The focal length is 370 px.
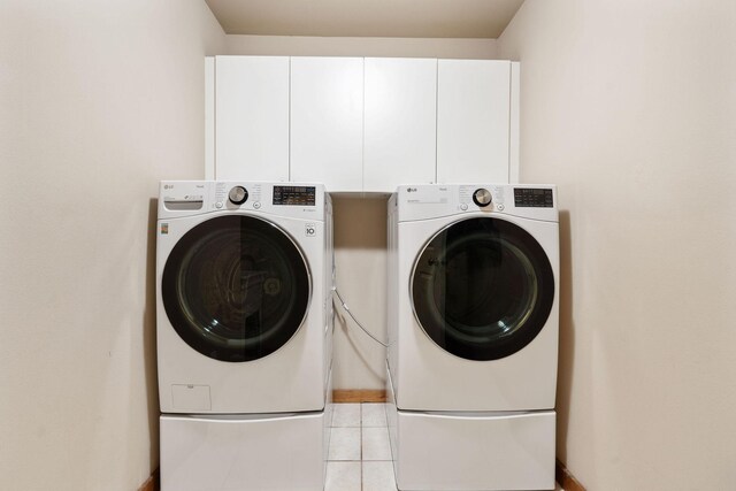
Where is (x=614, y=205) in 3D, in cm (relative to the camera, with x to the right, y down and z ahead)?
(85, -14, 128)

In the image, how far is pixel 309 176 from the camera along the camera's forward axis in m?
2.04

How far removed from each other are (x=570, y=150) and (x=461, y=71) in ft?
2.62

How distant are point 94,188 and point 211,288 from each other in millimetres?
511

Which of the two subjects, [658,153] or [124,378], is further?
[124,378]

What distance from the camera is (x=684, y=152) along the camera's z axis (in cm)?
102

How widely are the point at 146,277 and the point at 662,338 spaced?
179 cm

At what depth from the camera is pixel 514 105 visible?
80.3 inches

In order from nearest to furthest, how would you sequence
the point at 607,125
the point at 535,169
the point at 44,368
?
the point at 44,368
the point at 607,125
the point at 535,169

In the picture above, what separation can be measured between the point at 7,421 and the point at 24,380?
0.10 m

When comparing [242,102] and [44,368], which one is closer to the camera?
[44,368]

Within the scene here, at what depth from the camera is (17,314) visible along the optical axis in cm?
93

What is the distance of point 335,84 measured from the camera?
2.01 metres

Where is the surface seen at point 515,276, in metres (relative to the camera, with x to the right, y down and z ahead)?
(0.59, 0.12, 1.49)

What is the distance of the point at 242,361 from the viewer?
57.0 inches

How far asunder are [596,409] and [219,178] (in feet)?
6.60

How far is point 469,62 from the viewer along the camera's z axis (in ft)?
6.66

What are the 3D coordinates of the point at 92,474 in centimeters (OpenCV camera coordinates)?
(-87, 72, 117)

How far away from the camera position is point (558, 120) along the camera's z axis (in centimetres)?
165

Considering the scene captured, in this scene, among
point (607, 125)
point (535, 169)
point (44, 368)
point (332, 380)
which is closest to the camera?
point (44, 368)

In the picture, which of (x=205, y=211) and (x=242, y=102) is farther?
(x=242, y=102)

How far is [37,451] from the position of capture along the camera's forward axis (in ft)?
3.23

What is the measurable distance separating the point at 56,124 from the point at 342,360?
1896 millimetres
